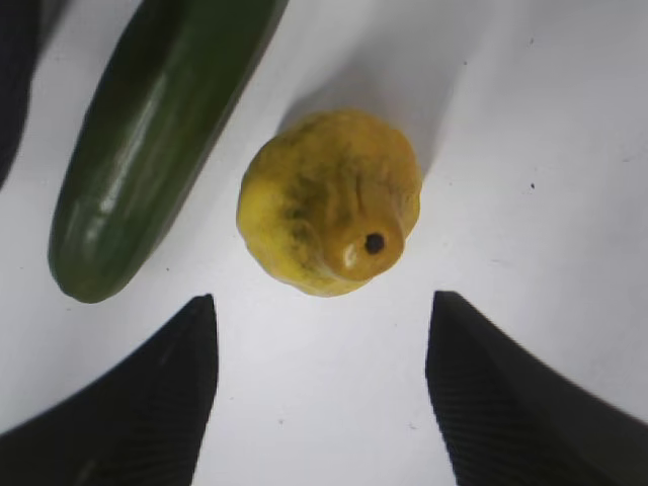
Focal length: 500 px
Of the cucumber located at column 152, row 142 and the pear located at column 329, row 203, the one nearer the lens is the pear.
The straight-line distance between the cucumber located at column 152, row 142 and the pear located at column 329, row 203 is 8 centimeters.
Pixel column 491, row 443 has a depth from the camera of 8 centimeters.
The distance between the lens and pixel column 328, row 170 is 17 centimeters.
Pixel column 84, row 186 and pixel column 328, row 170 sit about 11 centimeters from each other.
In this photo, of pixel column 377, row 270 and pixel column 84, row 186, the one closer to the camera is pixel column 377, row 270.
